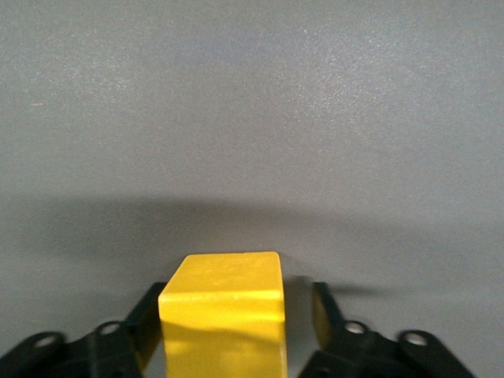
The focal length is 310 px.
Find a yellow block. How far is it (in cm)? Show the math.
Pixel: (223, 311)
Edge pixels: (161, 319), (284, 314)
Apparent size = √((284 − 161)² + (319 − 314)²) = 123 px
Physical size ≈ 4.7 cm
Depth = focal length × physical size ÷ apparent size = 310 × 4.7 ÷ 123 = 11.8 cm
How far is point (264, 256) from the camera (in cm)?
15.7
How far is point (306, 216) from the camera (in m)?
0.163
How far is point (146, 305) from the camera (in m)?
0.132
